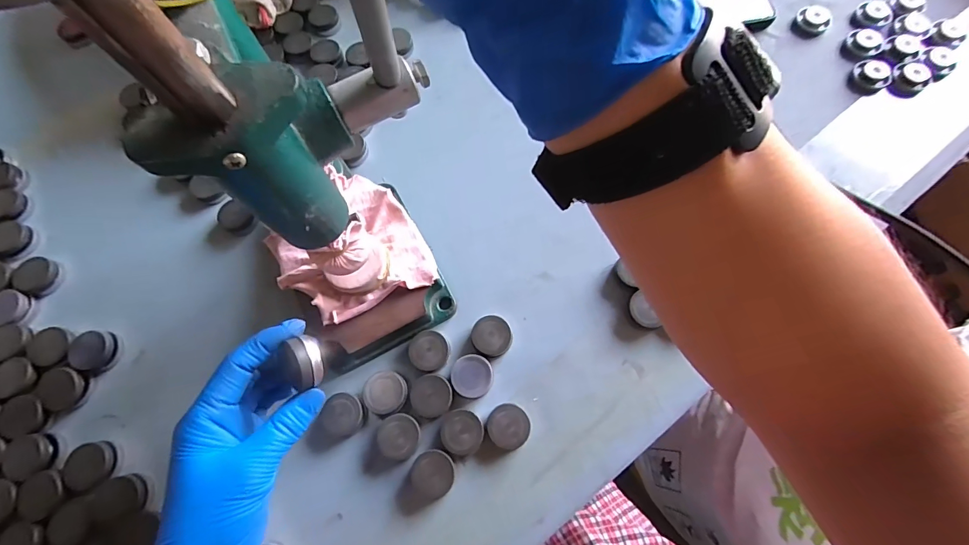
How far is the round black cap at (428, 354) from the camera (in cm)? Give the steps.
Opposite edges: (429, 330), (429, 372)
Actual size ≈ 3.5 cm
Size in the image = 372 - 330 = 42 px
Focal length ≈ 410 px
Distance from the camera = focal length · actual size / size in the image = 410 · 3.5 / 42 = 34.2 cm
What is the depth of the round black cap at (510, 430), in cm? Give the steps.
Opposite edges: (508, 402), (508, 451)
Actual size ≈ 3.8 cm
Size in the image = 451 - 402 = 49 px
Distance from the camera = focal length · actual size / size in the image = 410 · 3.8 / 49 = 31.8 cm
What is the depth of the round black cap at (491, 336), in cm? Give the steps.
Opposite edges: (491, 314), (491, 358)
Actual size ≈ 3.6 cm
Size in the image = 358 - 314 = 44 px
Distance from the camera = focal length · actual size / size in the image = 410 · 3.6 / 44 = 33.5 cm
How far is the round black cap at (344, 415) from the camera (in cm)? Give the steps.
Opposite edges: (318, 415), (364, 415)
Actual size ≈ 3.6 cm
Size in the image = 364 - 318 = 46 px
Distance from the camera = focal length · actual size / size in the image = 410 · 3.6 / 46 = 32.1 cm
